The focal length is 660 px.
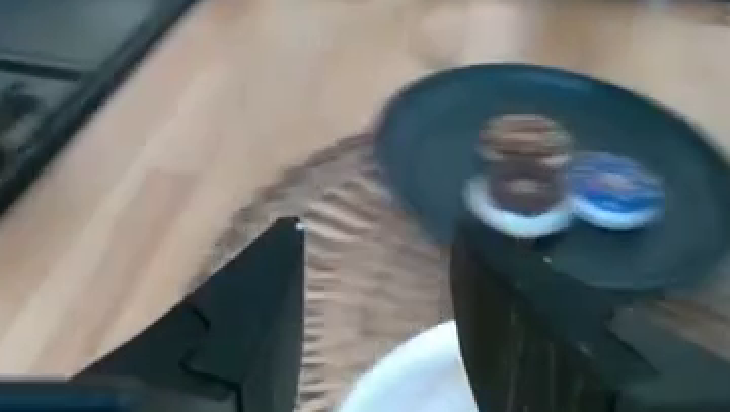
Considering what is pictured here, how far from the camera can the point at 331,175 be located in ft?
1.266

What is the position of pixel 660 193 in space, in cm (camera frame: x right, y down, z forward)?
(15.5, -0.7, 36.6)

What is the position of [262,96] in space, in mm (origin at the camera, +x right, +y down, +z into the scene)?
(-72, -77, 456)

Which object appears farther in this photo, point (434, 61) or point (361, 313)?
point (434, 61)

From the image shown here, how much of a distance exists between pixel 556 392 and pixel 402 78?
16.92 inches

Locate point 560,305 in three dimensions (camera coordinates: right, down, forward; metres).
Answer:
(0.022, 0.011, 0.080)

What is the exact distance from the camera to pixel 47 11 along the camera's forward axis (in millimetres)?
2248

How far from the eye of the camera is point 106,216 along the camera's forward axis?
354 millimetres

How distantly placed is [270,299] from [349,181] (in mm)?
305

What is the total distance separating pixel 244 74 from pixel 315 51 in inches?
2.55

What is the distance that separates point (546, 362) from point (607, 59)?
50.1 centimetres

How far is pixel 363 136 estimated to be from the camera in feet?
1.364

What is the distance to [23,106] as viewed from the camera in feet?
1.245

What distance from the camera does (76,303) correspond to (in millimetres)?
308

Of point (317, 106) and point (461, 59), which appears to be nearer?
point (317, 106)

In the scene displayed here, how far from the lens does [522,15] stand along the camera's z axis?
0.583 meters

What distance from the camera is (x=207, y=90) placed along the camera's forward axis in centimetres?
45.6

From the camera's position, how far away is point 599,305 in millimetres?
81

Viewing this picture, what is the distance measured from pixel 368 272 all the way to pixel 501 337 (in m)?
0.246

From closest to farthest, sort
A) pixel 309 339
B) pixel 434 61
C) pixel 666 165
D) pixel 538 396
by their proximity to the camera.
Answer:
pixel 538 396
pixel 309 339
pixel 666 165
pixel 434 61

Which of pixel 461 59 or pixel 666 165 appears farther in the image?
pixel 461 59

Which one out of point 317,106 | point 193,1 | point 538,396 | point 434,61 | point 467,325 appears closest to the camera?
point 538,396

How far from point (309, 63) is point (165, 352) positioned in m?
0.447
